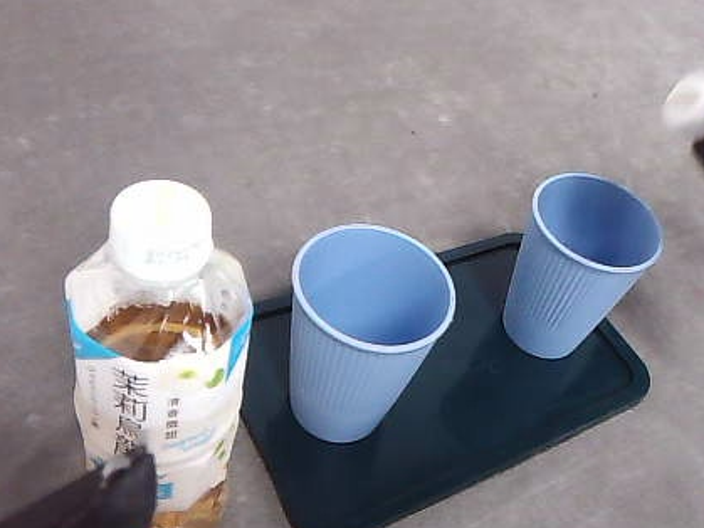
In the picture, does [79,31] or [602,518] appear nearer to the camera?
[602,518]

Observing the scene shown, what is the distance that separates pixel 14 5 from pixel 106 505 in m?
0.656

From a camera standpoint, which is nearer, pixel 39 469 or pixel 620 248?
pixel 39 469

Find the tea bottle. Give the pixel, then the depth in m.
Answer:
[157,364], 0.267 m

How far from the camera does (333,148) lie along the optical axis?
0.634 m

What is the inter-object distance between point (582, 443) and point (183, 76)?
1.411ft

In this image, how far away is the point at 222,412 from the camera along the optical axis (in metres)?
0.310

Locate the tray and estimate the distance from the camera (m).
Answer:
(459,414), 0.476 m

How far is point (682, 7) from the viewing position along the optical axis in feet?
3.173

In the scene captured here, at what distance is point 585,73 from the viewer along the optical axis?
2.628 feet

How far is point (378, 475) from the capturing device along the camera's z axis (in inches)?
17.21

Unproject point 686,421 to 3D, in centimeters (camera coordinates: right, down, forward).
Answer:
(23.2, 11.0, 50.9)

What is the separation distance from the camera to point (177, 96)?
0.636 m

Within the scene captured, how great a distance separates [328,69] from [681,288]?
36.6 centimetres

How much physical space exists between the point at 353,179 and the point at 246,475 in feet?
0.878

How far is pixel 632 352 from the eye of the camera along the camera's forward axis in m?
0.536

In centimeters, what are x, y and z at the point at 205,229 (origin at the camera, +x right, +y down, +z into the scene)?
(-4.7, -1.1, 25.7)

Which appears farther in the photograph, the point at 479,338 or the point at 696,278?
the point at 696,278

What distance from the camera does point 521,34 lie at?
828 millimetres
